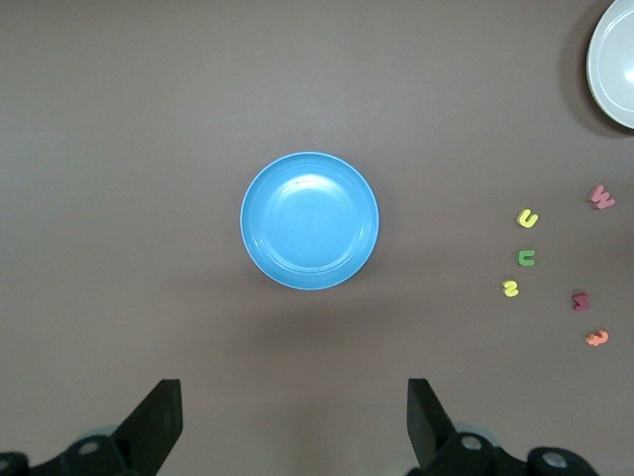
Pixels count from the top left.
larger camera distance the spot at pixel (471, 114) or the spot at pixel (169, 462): The spot at pixel (169, 462).
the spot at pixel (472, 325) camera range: 0.60 meters.
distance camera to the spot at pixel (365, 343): 0.60 meters.
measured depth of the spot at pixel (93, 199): 0.56 meters.
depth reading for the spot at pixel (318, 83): 0.54 meters.
